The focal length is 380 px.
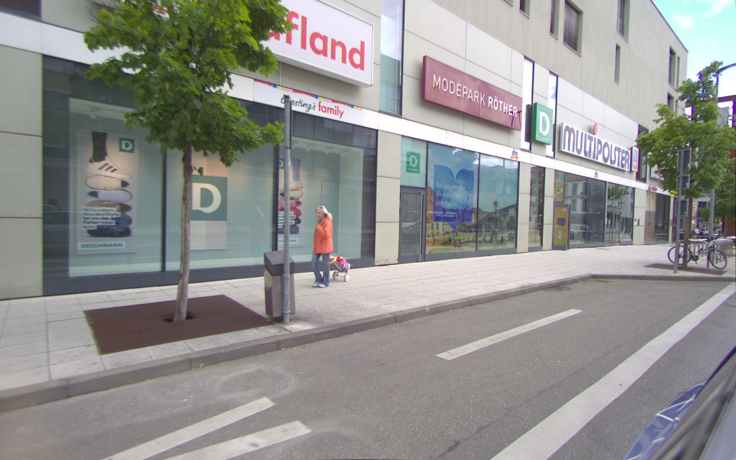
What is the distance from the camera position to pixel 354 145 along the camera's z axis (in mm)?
10367

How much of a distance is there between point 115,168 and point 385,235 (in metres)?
6.56

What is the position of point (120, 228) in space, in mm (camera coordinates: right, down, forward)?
(-4915, 56, 7700)

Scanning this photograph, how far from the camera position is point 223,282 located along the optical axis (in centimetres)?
752

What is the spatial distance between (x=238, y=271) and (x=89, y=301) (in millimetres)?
2708

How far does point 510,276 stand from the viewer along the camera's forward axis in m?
9.81

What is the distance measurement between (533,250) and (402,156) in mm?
8554

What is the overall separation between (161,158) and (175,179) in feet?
1.70

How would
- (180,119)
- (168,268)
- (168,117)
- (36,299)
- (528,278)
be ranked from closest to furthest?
(180,119)
(168,117)
(36,299)
(168,268)
(528,278)

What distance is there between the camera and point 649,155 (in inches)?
534

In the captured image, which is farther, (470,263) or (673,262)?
(673,262)

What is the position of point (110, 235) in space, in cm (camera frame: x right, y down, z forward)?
(-508, 20, 764)

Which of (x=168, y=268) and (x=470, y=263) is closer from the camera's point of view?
(x=168, y=268)

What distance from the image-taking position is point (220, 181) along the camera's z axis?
8.98 m

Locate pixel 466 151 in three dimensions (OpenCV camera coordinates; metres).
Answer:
(3.59, -2.49, 13.22)

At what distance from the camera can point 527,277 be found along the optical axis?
9.82 m

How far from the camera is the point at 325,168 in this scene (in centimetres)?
1092

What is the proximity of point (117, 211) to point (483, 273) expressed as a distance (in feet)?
27.6

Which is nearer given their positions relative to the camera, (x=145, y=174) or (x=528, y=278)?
(x=145, y=174)

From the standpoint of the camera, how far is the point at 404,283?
27.2 feet

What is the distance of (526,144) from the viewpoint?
16.4 meters

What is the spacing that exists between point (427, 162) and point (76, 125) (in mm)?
8772

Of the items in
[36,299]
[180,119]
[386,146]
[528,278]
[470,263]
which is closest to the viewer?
[180,119]
